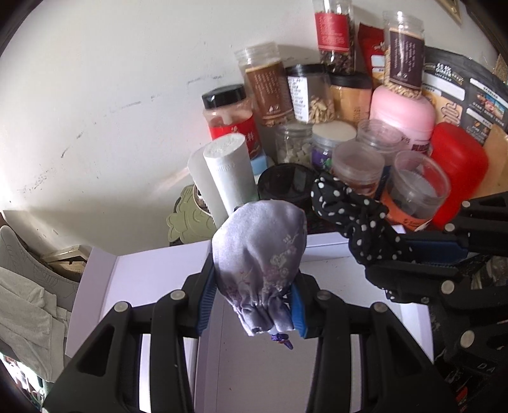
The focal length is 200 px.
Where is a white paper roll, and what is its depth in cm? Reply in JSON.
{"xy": [229, 171], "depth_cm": 23.6}
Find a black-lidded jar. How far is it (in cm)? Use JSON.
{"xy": [285, 184], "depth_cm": 26.2}
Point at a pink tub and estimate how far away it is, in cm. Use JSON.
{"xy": [402, 111], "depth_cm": 20.0}
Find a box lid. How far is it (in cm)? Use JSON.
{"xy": [95, 286], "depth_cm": 27.4}
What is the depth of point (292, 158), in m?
0.336
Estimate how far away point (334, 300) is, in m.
0.072
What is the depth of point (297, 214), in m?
0.098
